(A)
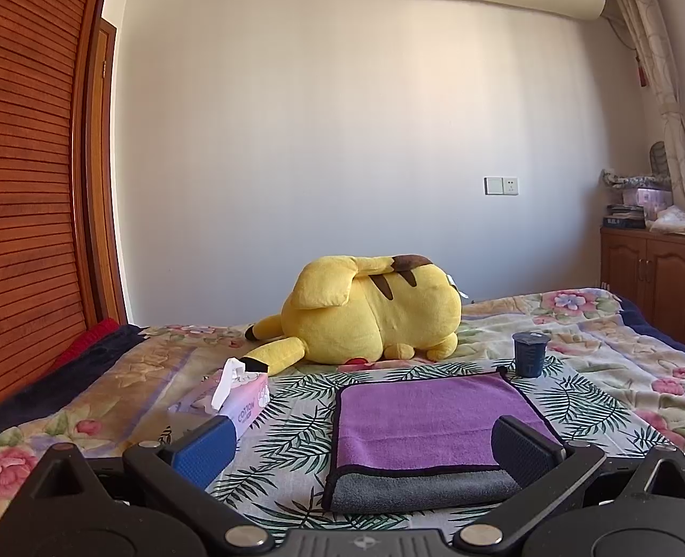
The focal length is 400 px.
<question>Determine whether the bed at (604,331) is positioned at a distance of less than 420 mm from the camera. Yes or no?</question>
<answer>No</answer>
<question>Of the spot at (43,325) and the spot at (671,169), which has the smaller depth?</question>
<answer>The spot at (43,325)</answer>
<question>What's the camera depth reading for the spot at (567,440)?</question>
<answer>Approx. 413 mm</answer>
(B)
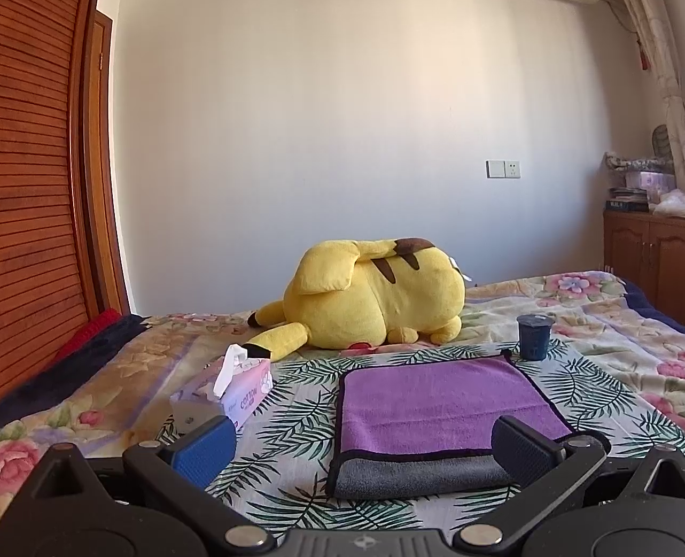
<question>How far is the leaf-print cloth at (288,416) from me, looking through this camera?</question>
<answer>Approx. 517 mm</answer>
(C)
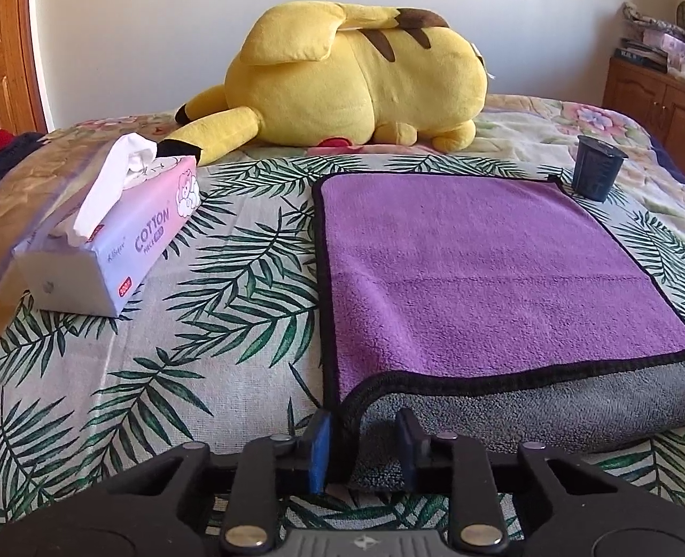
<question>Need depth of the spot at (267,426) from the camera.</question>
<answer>Approx. 174 mm</answer>
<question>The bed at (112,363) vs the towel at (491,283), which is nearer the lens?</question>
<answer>The bed</answer>
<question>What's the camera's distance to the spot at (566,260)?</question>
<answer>Approx. 286 mm</answer>
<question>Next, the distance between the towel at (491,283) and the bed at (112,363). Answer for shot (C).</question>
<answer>Approx. 249 mm</answer>
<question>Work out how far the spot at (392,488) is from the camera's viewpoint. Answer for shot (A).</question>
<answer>Approx. 348 mm</answer>
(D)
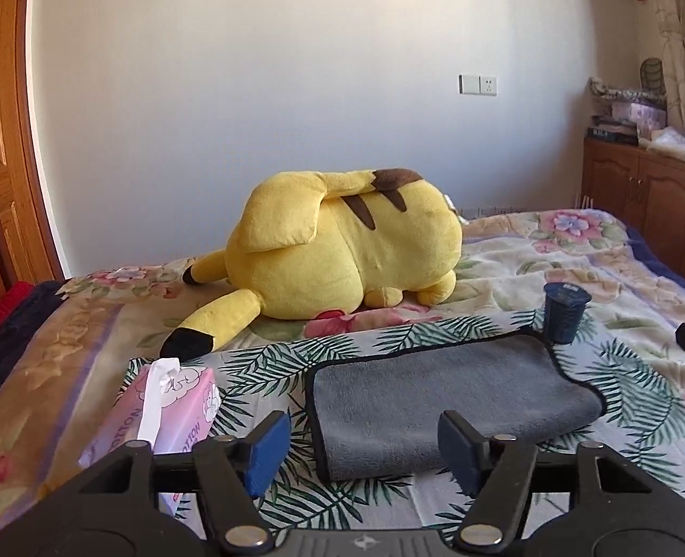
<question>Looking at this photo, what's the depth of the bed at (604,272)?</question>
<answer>Approx. 713 mm</answer>
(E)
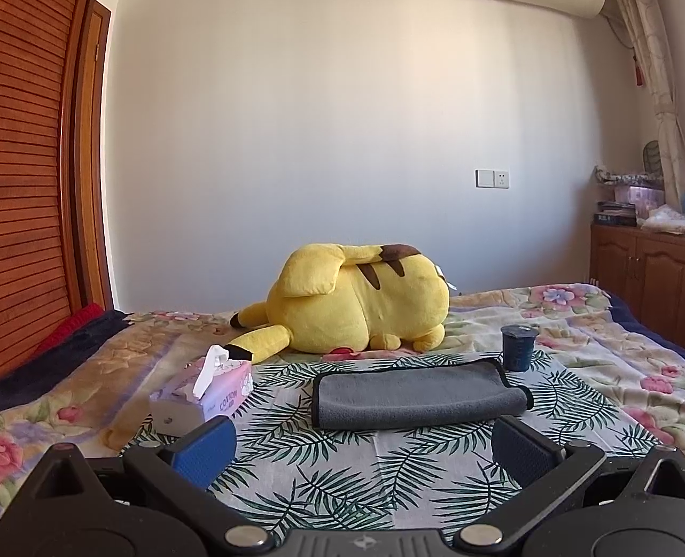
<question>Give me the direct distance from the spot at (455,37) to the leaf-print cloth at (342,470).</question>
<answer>Approx. 1995 mm</answer>
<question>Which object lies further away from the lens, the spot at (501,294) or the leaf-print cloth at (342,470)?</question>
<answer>The spot at (501,294)</answer>
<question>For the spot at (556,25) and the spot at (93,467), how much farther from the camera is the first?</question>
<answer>Approx. 1557 mm</answer>
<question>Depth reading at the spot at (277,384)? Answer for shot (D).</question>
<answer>Approx. 446 mm</answer>
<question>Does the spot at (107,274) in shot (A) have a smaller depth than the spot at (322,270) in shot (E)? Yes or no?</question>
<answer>No</answer>
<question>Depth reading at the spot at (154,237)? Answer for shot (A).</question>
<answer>Approx. 1864 mm</answer>
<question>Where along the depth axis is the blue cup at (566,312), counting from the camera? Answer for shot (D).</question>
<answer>Approx. 454 mm</answer>
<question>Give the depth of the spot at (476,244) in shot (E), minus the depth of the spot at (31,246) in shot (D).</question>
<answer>548 mm</answer>
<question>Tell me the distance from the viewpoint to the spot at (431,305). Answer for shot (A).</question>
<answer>Approx. 816 mm</answer>
